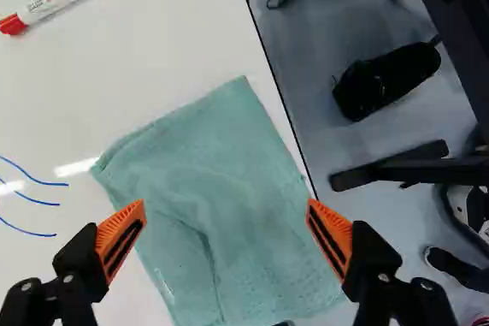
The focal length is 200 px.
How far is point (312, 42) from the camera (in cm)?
106.5
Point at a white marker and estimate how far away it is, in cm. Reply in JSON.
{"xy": [53, 2], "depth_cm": 23.3}
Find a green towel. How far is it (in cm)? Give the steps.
Pixel: (206, 201)
Opposite edges: (165, 115), (276, 323)
Span in the image = √((276 − 165)² + (323 − 115)²) = 236 px
Actual span ≈ 24.9 cm
Distance from the camera = focal length × actual span / span in the image = 200 × 24.9 / 236 = 21.1 cm
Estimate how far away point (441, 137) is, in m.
1.017
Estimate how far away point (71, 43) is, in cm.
24.3
